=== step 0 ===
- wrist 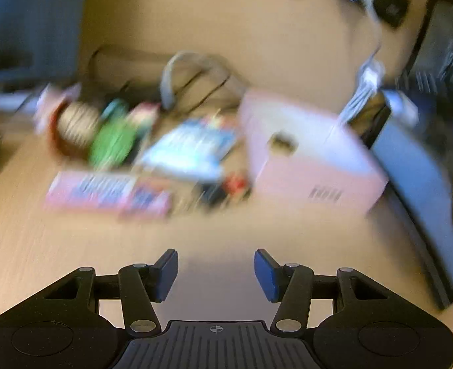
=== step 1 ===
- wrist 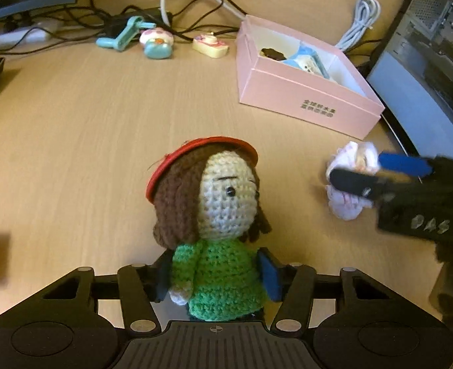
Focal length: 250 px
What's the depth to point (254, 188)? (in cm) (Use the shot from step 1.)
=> Approximately 12.8 cm.
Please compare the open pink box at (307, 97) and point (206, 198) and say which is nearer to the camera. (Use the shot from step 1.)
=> Point (206, 198).
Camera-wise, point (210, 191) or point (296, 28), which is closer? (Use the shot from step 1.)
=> Going with point (210, 191).
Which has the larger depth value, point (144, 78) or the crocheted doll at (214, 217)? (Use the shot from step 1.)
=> Probably point (144, 78).
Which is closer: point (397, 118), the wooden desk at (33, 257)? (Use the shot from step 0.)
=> The wooden desk at (33, 257), it seems.
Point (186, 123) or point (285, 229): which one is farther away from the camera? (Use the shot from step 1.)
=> Farther: point (186, 123)
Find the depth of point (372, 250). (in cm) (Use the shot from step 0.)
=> Maybe 27.8 cm.
